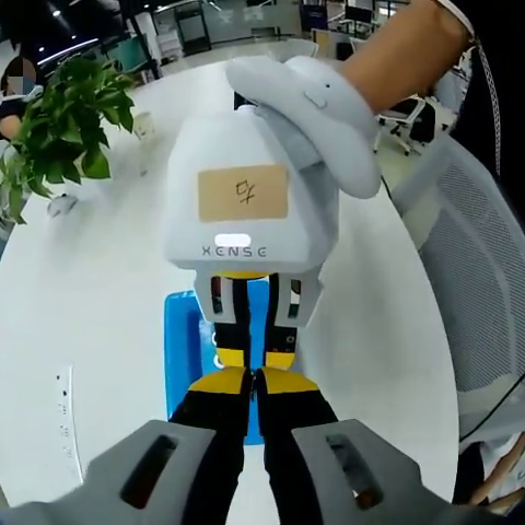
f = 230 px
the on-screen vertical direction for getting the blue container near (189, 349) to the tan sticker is up
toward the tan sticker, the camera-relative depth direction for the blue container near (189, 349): closer
